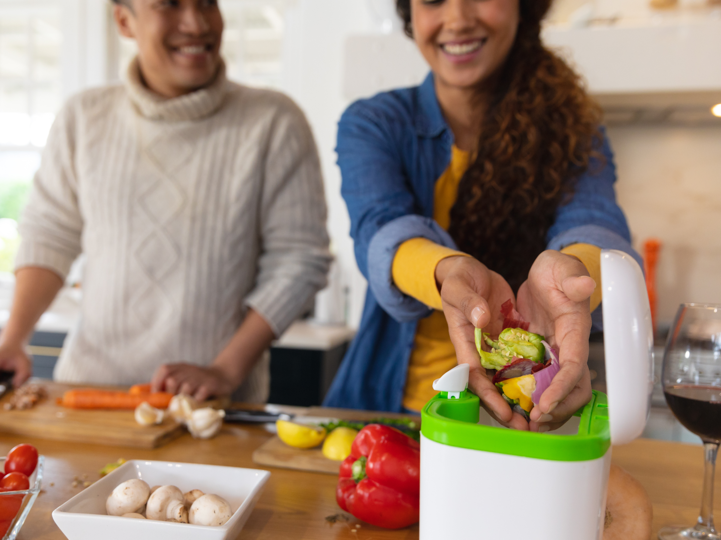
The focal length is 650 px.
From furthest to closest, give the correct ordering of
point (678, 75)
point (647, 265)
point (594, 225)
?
point (647, 265) → point (678, 75) → point (594, 225)

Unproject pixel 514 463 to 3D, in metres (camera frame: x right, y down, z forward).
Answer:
(0.11, 0.14, 0.48)

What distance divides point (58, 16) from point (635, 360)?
3.57 metres

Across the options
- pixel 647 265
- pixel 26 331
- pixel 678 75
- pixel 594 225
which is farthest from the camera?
pixel 647 265

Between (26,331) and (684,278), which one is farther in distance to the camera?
(684,278)

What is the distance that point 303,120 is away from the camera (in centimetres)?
156

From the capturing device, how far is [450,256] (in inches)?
31.7

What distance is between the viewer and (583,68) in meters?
2.21

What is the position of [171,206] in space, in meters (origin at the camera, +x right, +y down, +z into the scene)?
(-0.43, -0.14, 1.46)

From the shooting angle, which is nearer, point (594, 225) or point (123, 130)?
point (594, 225)

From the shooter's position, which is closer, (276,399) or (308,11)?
(276,399)

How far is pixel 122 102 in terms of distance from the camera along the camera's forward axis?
61.1 inches

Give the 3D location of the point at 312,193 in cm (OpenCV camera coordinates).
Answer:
(-11, -18, 151)

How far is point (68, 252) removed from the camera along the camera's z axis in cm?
157

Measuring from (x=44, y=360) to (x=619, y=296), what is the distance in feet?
8.53

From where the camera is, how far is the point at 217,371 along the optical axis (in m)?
1.31

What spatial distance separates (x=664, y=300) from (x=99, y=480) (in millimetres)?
2452

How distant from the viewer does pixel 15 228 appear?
343 cm

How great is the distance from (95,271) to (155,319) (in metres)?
0.19

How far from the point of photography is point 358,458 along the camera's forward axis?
2.54ft

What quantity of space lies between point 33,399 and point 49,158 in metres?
0.66

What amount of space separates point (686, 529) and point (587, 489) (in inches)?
12.5

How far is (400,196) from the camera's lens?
1.09m
